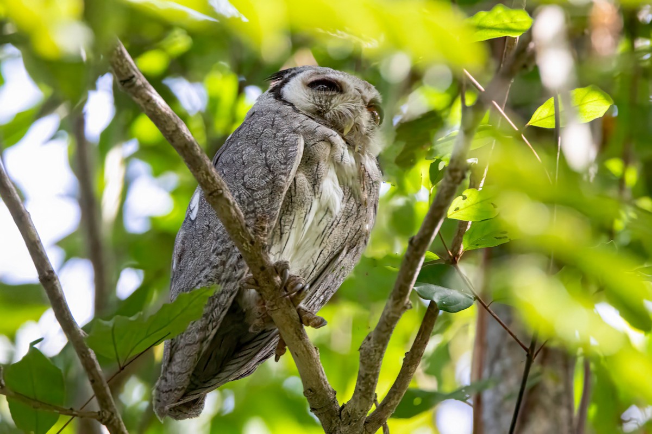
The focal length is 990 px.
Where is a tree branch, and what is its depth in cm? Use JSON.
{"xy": [237, 233], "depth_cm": 62.7}
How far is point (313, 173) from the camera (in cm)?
76.2
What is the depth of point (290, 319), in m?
0.678
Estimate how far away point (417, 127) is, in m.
0.932
